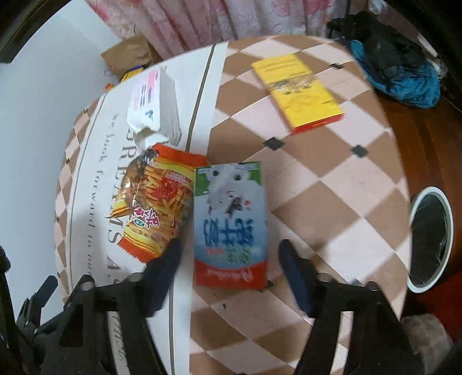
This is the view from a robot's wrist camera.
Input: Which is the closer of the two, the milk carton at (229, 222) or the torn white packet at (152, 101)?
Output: The milk carton is in front.
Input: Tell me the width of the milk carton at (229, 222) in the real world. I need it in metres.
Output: About 0.053 metres, judging by the image.
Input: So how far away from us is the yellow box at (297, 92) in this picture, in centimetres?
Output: The camera is 14.5 centimetres from the yellow box at (297, 92).
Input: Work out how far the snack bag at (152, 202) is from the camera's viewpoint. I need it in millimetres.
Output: Maybe 161 millimetres.
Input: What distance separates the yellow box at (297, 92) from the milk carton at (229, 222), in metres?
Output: Just about 0.140 metres.
